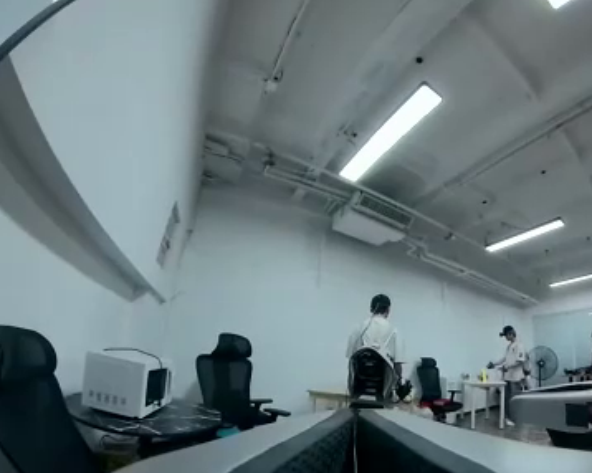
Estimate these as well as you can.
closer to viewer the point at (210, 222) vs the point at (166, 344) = point at (166, 344)
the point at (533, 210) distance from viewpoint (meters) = 3.0
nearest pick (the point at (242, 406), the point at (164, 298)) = point at (242, 406)
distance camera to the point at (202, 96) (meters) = 2.0
